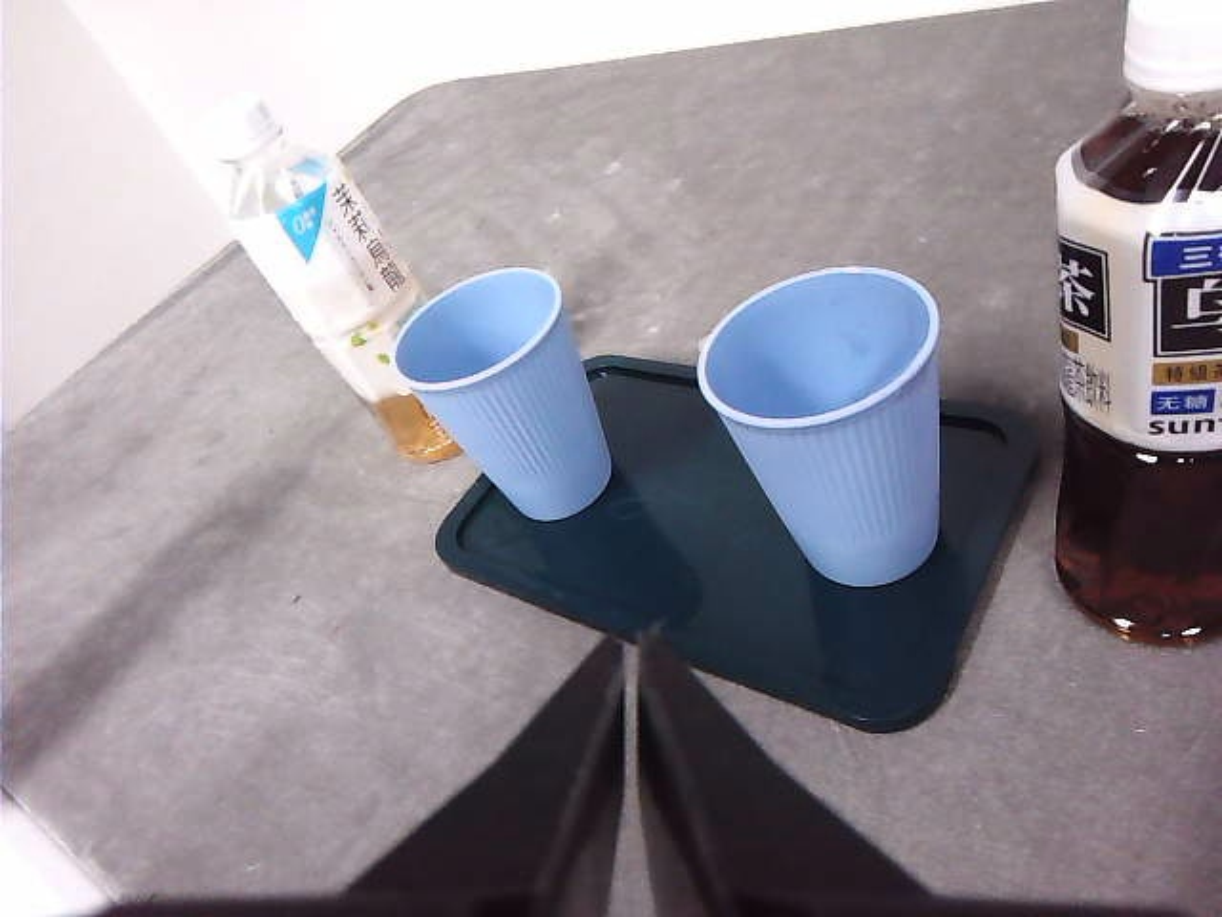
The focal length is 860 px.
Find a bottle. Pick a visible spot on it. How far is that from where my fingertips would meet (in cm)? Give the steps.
Where the fingertips would meet: at (633, 662), depth ≈ 12.3 cm
Bottle: at (302, 220), depth ≈ 40.5 cm
Forward = object depth - fingertip depth = 40.5 - 12.3 = 28.2 cm
Right of the fingertips ≈ -15.3 cm
Down from the fingertips ≈ -14.0 cm
Straight-line distance = √(forward² + right² + down²) = √(28.2² + (-15.3)² + (-14.0)²) = 35.0 cm
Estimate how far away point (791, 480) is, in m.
0.301
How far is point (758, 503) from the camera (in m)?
0.395
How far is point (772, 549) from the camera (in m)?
0.374
